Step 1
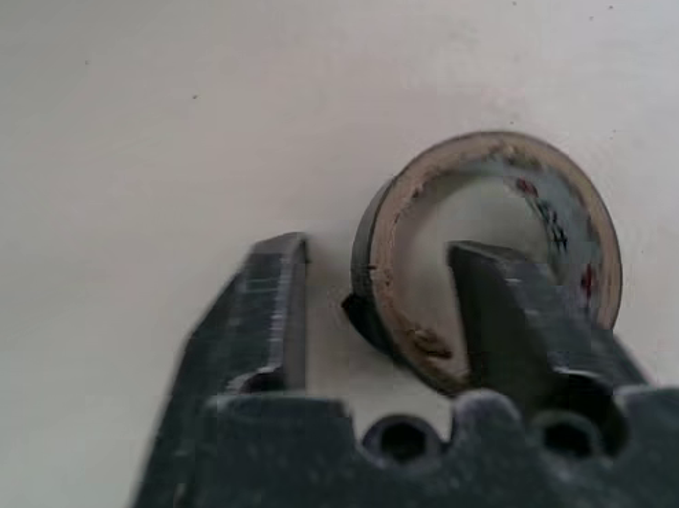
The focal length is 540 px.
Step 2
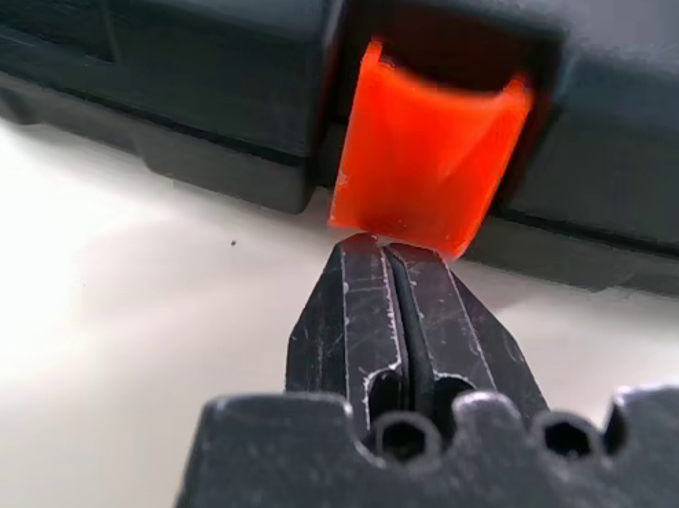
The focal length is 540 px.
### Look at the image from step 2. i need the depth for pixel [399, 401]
The camera is 6.5 cm from pixel [399, 401].

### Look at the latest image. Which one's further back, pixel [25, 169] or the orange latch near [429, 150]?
Pixel [25, 169] sits farther back.

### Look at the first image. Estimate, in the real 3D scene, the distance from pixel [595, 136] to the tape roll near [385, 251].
Roughly 5.8 cm in a straight line.

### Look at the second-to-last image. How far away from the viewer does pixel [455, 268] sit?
The depth is 11.2 cm.

